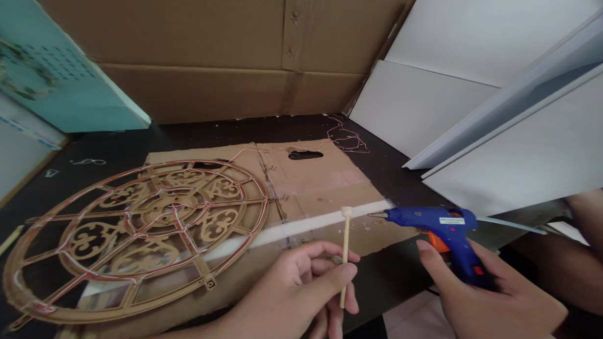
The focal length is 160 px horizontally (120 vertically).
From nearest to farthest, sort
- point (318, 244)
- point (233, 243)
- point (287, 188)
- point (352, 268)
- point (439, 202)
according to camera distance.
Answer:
point (352, 268), point (318, 244), point (233, 243), point (287, 188), point (439, 202)

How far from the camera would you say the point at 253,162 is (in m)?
0.325

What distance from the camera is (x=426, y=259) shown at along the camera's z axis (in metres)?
0.174

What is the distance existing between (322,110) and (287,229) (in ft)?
1.836

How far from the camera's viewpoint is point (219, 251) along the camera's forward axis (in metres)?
0.198

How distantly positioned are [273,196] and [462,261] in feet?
0.855

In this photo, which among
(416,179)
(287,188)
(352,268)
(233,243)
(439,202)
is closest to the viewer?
(352,268)

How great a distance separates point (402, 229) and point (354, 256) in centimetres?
13.5

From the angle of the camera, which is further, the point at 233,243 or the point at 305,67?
the point at 305,67

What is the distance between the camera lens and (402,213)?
0.186 metres

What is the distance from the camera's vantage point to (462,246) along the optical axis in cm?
17.5

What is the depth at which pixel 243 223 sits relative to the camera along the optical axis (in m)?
0.229

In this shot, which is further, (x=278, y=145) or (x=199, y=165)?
(x=278, y=145)

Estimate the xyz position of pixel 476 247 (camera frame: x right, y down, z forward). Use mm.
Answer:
(199, 118, 173)

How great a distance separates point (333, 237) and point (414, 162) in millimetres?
309

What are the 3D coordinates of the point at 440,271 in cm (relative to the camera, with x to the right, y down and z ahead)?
(15.0, 14.6, 16.4)

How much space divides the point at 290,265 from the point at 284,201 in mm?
124

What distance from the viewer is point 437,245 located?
0.183 meters

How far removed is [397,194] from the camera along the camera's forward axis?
1.043 ft

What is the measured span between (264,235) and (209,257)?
0.070 metres

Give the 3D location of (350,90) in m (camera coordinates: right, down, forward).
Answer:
(0.165, -0.348, 0.521)

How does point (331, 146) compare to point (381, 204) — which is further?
point (331, 146)

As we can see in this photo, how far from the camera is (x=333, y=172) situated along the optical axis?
33.6 centimetres
